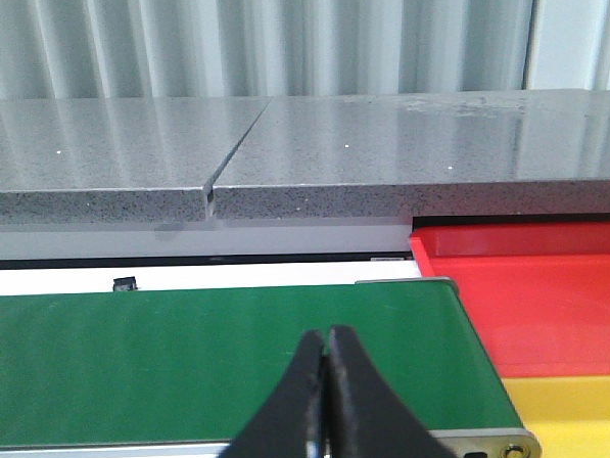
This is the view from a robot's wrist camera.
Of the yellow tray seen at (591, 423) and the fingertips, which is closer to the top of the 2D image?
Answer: The fingertips
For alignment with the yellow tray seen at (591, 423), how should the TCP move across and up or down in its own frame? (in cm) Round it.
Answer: 17 cm right and 17 cm down
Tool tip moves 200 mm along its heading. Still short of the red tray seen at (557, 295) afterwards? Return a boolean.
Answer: True
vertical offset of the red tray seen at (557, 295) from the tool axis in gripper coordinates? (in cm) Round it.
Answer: 16 cm down
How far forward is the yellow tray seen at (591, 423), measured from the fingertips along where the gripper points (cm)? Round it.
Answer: About 18 cm
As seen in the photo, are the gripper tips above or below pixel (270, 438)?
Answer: Above
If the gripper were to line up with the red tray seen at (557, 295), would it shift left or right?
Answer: Right
